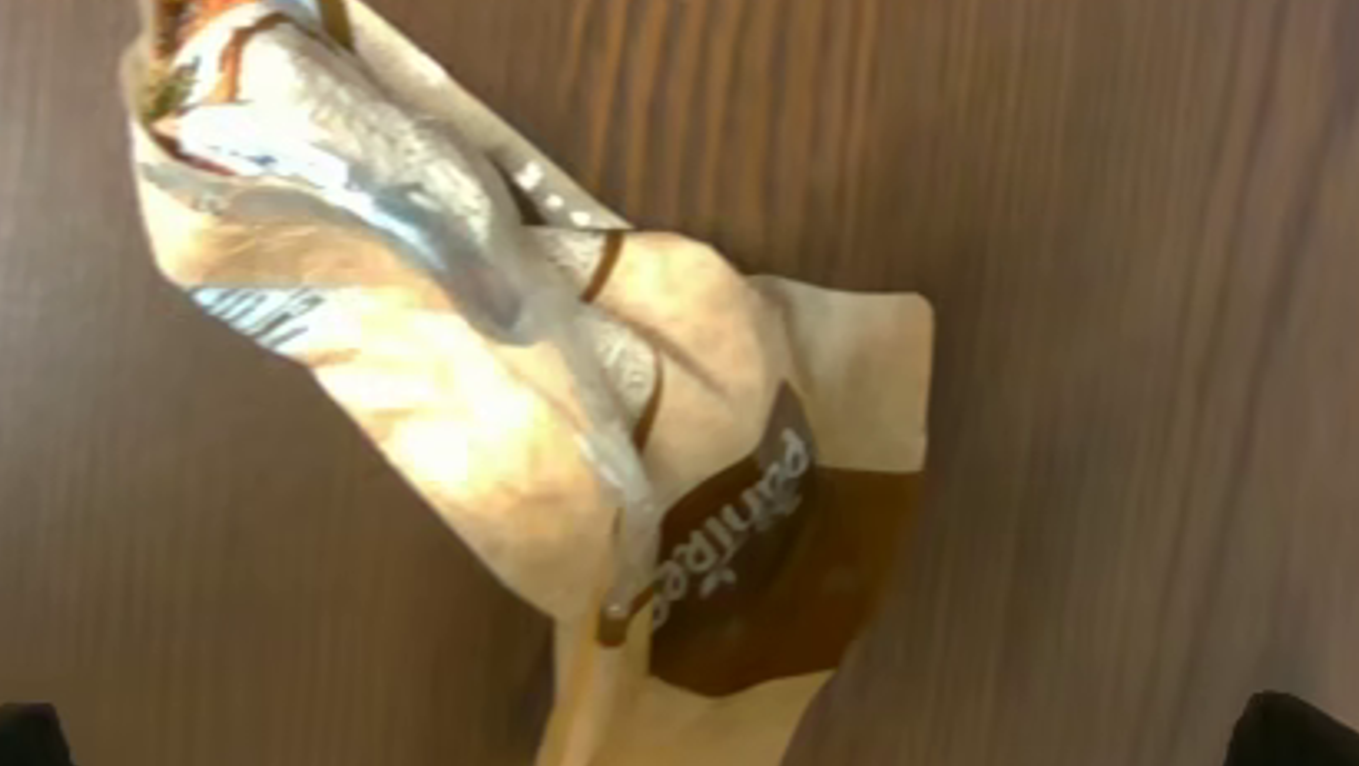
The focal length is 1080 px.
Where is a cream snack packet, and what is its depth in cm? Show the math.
Pixel: (644, 409)
Opposite edges: (141, 199), (849, 635)
Span in pixels = sqrt((849 - 141)^2 + (635 - 199)^2) = 831 px
Actual span: about 16.0 cm
Distance = focal length * actual span / span in pixels = 1080 * 16.0 / 831 = 20.8 cm
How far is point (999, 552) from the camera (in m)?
0.299
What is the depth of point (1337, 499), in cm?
33.8
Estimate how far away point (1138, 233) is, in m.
0.301
